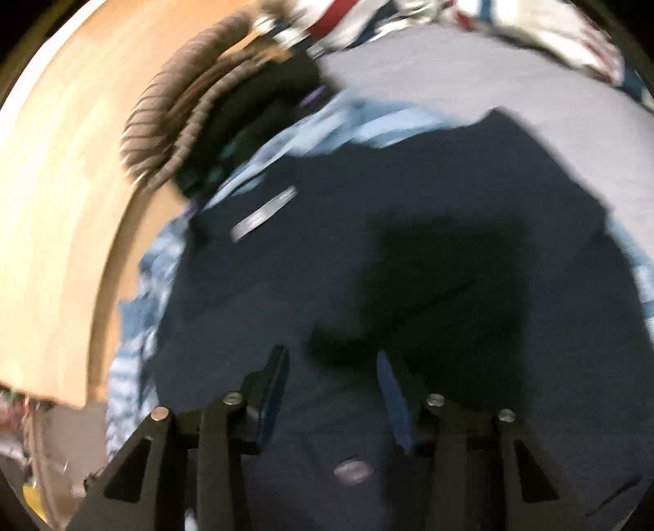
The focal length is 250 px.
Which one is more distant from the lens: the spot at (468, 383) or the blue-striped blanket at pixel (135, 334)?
The blue-striped blanket at pixel (135, 334) is further away.
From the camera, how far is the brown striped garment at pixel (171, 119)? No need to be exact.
172 millimeters from the camera.
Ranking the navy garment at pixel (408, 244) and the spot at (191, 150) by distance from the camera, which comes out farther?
Looks like the spot at (191, 150).
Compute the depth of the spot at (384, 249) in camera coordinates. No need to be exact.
Somewhere near 150 millimeters.
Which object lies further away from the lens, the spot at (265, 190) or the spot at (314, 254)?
Farther: the spot at (265, 190)
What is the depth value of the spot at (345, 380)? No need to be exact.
Roughly 143 millimeters.
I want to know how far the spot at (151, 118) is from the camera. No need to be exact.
157 millimeters from the camera.
